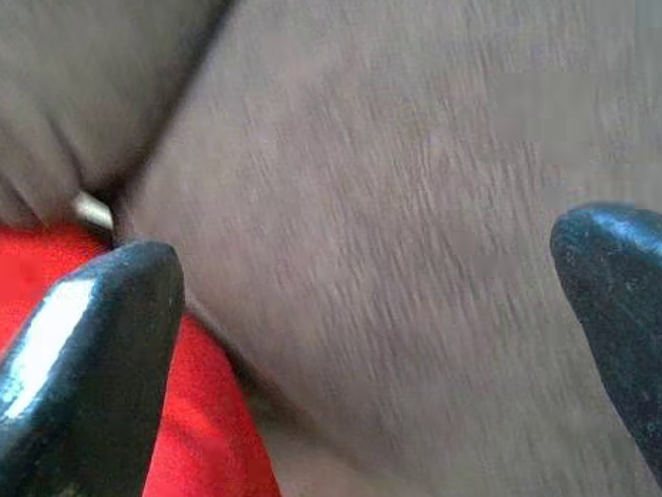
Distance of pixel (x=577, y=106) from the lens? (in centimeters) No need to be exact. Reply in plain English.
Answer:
The distance from the camera to pixel (x=577, y=106) is 16 centimetres.
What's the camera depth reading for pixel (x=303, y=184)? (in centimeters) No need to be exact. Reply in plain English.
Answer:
The picture puts pixel (x=303, y=184) at a depth of 19 centimetres.
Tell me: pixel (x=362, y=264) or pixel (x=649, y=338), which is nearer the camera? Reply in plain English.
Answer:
Of pixel (x=362, y=264) and pixel (x=649, y=338), the one in front from the camera's view is pixel (x=649, y=338).
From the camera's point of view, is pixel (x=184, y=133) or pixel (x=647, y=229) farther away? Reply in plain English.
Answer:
Between pixel (x=647, y=229) and pixel (x=184, y=133), the greater distance from the camera belongs to pixel (x=184, y=133).
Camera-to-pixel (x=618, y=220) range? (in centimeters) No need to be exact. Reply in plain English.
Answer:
Judging by eye, pixel (x=618, y=220) is 9 centimetres from the camera.
